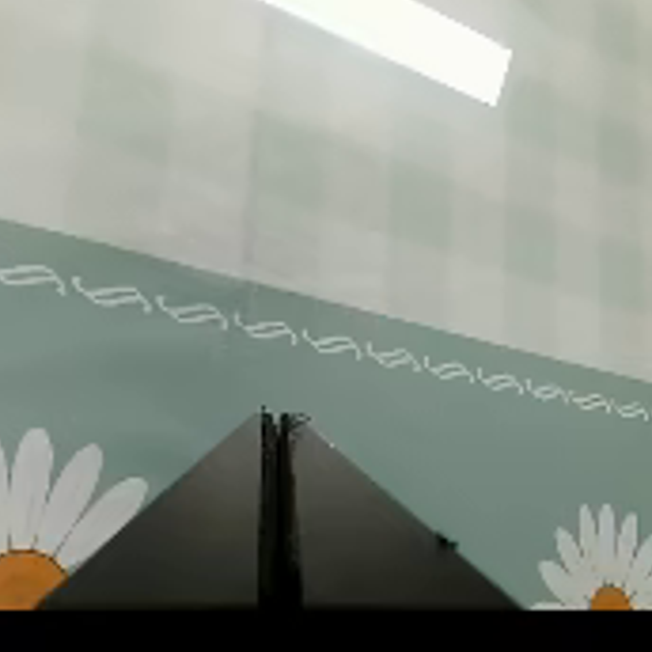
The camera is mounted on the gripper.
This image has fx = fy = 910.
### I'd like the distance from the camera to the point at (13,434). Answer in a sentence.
From the lens, the point at (13,434) is about 12.2 in away.

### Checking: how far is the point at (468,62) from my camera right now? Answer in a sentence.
The depth of the point at (468,62) is 19.0 in.

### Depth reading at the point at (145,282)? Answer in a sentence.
The point at (145,282) appears at a camera distance of 13.7 in.

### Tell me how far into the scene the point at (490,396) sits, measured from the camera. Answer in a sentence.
The camera is separated from the point at (490,396) by 17.8 in.

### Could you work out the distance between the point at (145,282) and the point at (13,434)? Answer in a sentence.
The actual distance between the point at (145,282) and the point at (13,434) is close to 3.0 in.

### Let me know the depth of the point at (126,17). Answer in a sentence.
The depth of the point at (126,17) is 14.3 in.

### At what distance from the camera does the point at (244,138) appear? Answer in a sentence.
The camera sees the point at (244,138) at a depth of 15.3 in.

